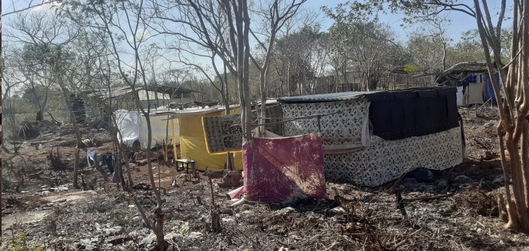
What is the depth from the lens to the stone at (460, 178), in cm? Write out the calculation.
Edge pixels: (453, 178), (470, 178)
Physical size across the view ~ 32.8 cm
Apparent size = 470 - 453 = 17 px
Focal length ~ 410 px
Depth = focal length * physical size / apparent size = 410 * 32.8 / 17 = 791.1 cm
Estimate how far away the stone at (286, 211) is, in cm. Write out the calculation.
Edge pixels: (277, 213), (294, 208)
Physical size across the view ~ 26.9 cm
Apparent size = sqrt((294 - 277)**2 + (213 - 208)**2) = 18 px
Depth = focal length * physical size / apparent size = 410 * 26.9 / 18 = 612.7 cm
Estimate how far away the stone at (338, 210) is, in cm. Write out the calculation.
Edge pixels: (329, 211), (345, 210)
Physical size across the view ~ 23.0 cm
Apparent size = sqrt((345 - 329)**2 + (211 - 210)**2) = 16 px
Depth = focal length * physical size / apparent size = 410 * 23.0 / 16 = 589.4 cm
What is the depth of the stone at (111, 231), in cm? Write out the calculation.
Edge pixels: (102, 232), (122, 228)
Physical size across the view ~ 29.2 cm
Apparent size = sqrt((122 - 102)**2 + (232 - 228)**2) = 20 px
Depth = focal length * physical size / apparent size = 410 * 29.2 / 20 = 598.6 cm
